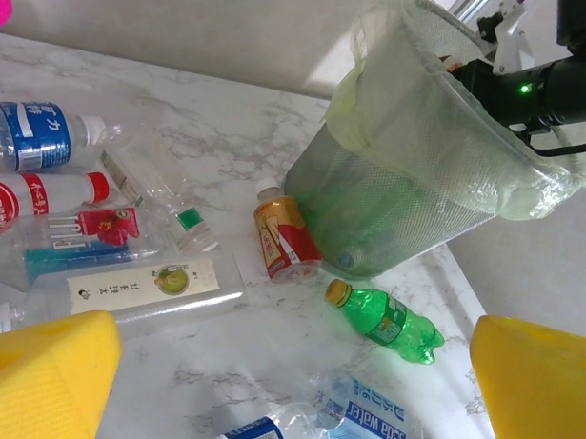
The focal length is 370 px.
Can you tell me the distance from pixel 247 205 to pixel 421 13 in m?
0.310

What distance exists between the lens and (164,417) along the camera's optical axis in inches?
12.72

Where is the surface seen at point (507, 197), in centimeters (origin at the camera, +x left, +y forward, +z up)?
(-20.5, 35.5, 2.1)

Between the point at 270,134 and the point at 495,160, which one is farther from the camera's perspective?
the point at 270,134

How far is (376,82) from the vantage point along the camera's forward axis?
0.367 meters

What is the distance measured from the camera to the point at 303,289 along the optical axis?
47.9 centimetres

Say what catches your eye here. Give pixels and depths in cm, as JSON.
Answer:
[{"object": "bin", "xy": [397, 209], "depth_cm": 40.2}]

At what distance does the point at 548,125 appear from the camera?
0.335 metres

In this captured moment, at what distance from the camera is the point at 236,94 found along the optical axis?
62.3 centimetres

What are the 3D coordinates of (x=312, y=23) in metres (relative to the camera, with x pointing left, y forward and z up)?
(-0.032, 0.629, 0.334)

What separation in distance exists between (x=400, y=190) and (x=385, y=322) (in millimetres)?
166

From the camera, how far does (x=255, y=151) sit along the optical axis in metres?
0.570

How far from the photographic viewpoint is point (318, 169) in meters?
0.464

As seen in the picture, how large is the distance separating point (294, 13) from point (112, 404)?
58.9 centimetres

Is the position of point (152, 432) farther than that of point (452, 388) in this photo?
No

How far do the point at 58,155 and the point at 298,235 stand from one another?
26.2cm

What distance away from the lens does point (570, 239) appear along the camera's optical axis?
61.9cm

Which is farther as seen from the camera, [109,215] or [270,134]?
[270,134]
